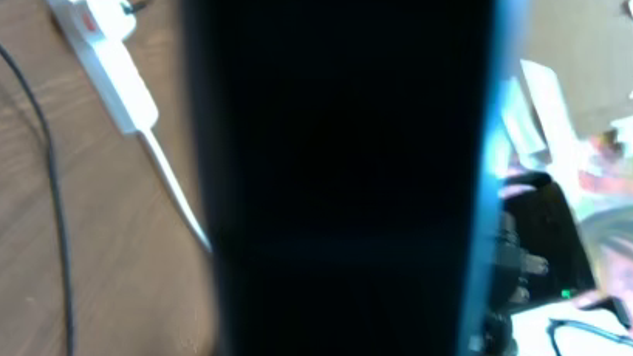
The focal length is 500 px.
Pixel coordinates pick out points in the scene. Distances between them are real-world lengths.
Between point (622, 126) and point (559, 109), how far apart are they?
129 millimetres

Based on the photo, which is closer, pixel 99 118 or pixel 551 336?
pixel 551 336

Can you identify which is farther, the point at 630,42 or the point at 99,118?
the point at 630,42

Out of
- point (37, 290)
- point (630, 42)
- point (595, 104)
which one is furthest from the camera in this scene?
point (595, 104)

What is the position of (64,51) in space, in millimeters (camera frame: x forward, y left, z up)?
(522, 256, 129)

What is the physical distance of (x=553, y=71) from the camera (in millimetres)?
891

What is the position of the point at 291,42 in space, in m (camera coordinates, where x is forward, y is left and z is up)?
(0.057, 0.003, 0.016)

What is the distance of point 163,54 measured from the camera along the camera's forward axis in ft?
2.347

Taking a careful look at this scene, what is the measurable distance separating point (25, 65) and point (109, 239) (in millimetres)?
179

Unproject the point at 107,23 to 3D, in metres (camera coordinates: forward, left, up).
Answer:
(0.515, 0.210, 0.156)

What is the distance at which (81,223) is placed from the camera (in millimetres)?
483

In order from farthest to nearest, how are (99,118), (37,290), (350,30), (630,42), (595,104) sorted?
(595,104) > (630,42) > (99,118) > (37,290) > (350,30)

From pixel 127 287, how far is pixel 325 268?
1.652 feet

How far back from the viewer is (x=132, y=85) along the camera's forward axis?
0.577 m

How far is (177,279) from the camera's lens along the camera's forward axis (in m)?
0.607

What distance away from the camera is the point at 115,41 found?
55.8cm

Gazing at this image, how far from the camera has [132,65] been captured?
1.916ft

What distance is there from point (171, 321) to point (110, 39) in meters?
0.309

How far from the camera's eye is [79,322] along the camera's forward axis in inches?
17.75

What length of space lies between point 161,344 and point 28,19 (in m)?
0.350

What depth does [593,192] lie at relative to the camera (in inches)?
38.96

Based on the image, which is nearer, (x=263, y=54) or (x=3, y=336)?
(x=263, y=54)

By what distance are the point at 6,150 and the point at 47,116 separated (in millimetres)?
63
